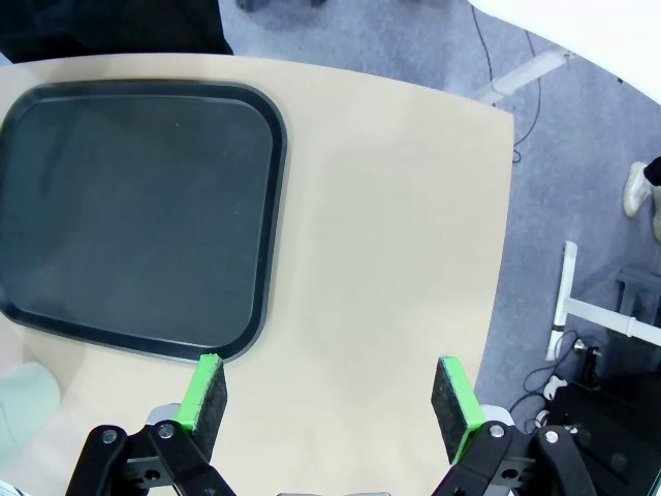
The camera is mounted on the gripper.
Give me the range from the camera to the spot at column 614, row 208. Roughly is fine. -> 1.34 meters from the camera.
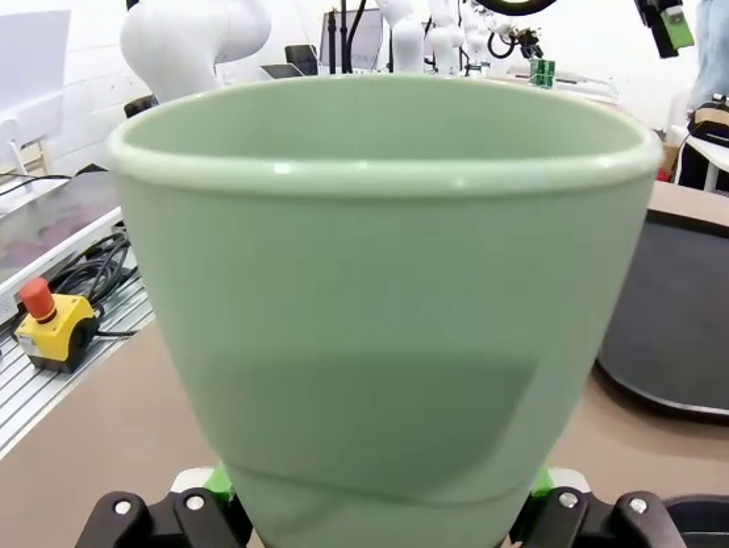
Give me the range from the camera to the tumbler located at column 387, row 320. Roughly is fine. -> 0.05 meters from the camera.
